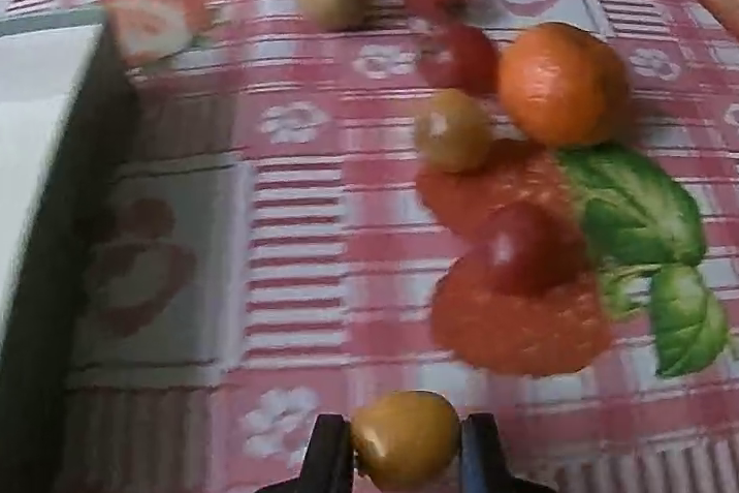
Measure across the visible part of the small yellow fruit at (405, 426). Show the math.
Physical span: about 1.9 cm
Edges: (405, 391), (405, 492)
Apparent span = 492 - 391 = 101 px
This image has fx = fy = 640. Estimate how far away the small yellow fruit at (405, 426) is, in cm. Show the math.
Depth = focal length * physical span / apparent span = 640 * 1.9 / 101 = 12.0 cm
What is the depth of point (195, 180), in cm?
17.9
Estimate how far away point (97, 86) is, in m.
0.16
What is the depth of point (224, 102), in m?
0.20
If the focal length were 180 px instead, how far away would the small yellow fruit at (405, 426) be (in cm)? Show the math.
Depth = focal length * physical span / apparent span = 180 * 1.9 / 101 = 3.4 cm
